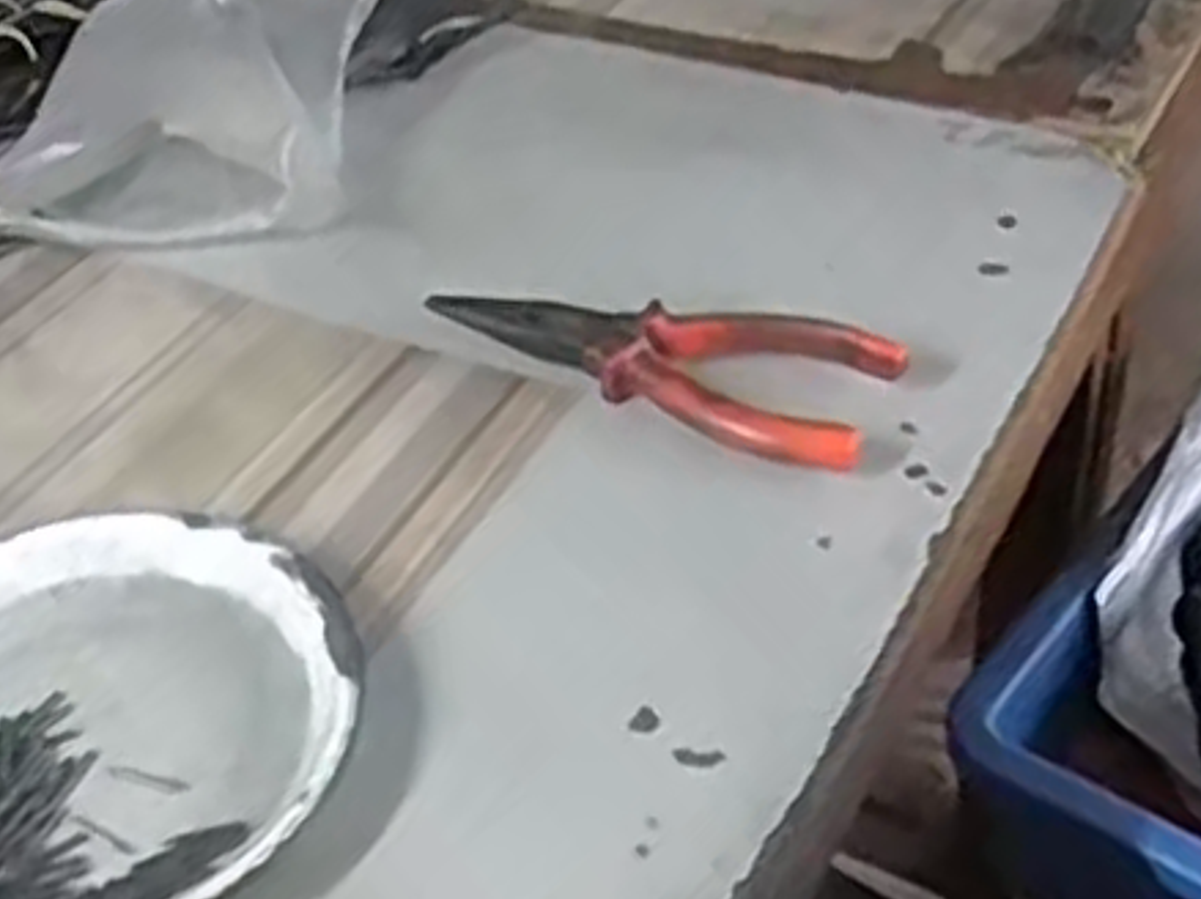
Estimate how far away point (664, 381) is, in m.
0.480
